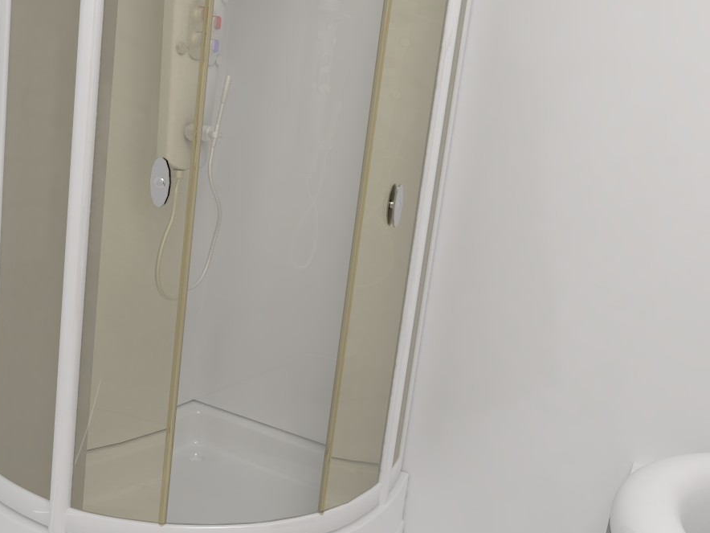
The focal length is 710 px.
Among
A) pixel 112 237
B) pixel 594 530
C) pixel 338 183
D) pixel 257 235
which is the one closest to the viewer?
pixel 112 237

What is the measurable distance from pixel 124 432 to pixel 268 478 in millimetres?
847

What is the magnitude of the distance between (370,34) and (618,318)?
3.70ft

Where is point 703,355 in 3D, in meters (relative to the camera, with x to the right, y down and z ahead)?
(0.93, 0.24, 1.87)

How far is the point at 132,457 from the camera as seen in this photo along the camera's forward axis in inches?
66.8

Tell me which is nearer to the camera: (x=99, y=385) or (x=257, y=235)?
(x=99, y=385)

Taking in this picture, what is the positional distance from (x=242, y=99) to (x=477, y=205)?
907 mm

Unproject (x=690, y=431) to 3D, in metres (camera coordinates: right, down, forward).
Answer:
(0.91, 0.45, 1.90)

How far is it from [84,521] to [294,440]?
0.84m

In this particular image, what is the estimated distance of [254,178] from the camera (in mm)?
2461

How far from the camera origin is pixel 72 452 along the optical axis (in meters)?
1.72

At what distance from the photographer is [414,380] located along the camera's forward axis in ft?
7.35

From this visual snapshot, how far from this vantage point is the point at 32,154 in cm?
168

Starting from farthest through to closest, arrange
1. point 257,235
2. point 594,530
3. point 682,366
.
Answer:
point 257,235
point 594,530
point 682,366

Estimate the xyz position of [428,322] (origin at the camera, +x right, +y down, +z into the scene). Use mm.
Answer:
(230, 176, 2225)

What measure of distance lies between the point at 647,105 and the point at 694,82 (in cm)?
12

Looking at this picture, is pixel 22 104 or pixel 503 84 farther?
pixel 503 84

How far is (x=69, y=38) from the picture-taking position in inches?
62.5

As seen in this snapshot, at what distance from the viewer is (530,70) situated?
201cm

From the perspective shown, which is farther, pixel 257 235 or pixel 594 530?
pixel 257 235

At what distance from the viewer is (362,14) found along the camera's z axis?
222 cm

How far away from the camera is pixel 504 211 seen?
2081 mm

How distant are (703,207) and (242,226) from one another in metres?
1.46
